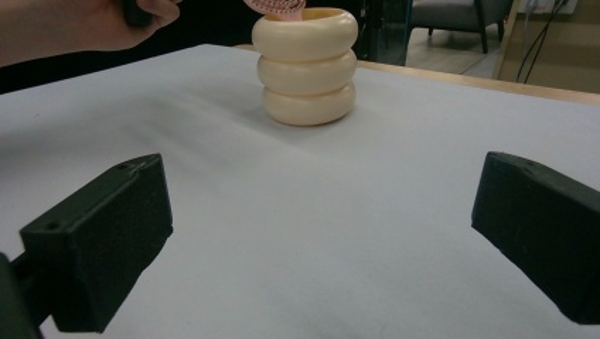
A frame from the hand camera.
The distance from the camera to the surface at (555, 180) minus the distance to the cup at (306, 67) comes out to -21.2cm.
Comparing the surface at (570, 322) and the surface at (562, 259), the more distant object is the surface at (570, 322).
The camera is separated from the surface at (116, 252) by 6.6cm.
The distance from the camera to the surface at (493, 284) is 15.4cm.
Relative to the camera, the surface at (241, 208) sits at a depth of 21.8cm.
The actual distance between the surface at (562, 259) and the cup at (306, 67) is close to 24.9cm.
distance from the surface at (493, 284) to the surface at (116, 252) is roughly 16.8cm
